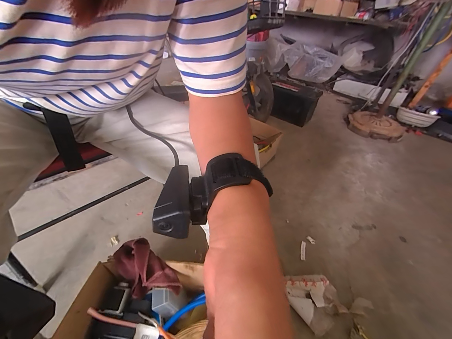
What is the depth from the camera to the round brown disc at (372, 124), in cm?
139.3
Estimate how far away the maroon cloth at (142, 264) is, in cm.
45.0
